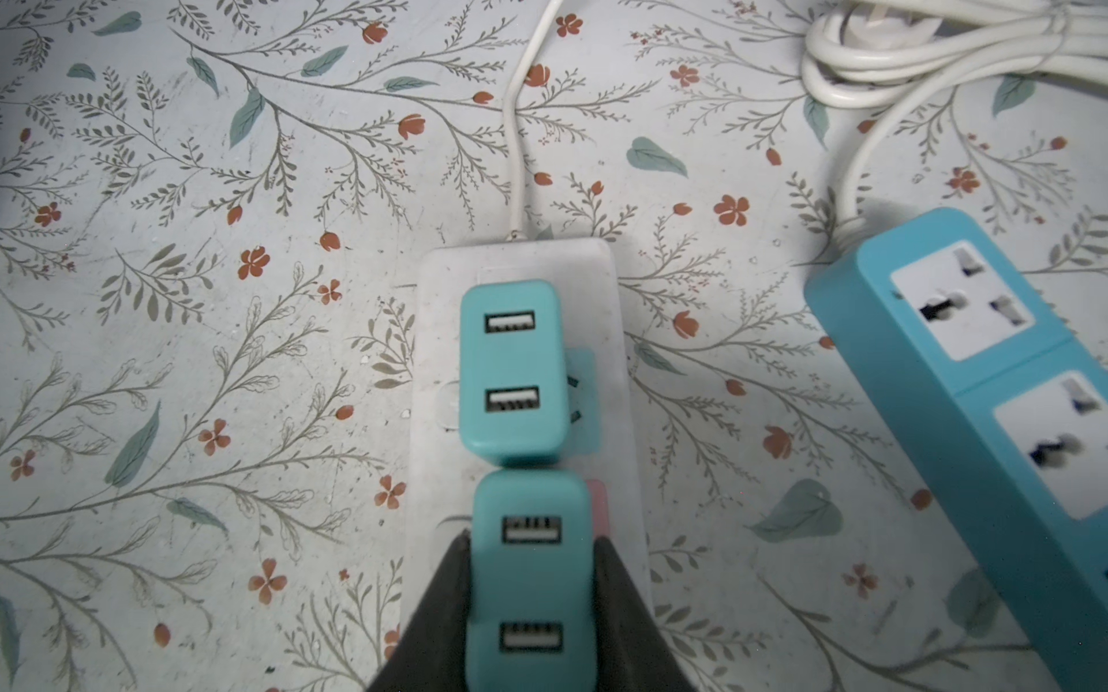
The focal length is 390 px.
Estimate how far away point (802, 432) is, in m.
0.155
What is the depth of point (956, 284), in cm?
13.7
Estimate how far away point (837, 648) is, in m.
0.134
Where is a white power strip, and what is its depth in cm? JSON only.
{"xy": [575, 263], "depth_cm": 14.9}
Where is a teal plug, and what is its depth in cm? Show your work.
Pixel: (532, 625)
Endpoints: (471, 580), (592, 580)
Size in the image = 592 − 471 = 121 px
Real size ≈ 2.4 cm
Depth = focal length × real size / size in the image = 390 × 2.4 / 121 = 7.7 cm
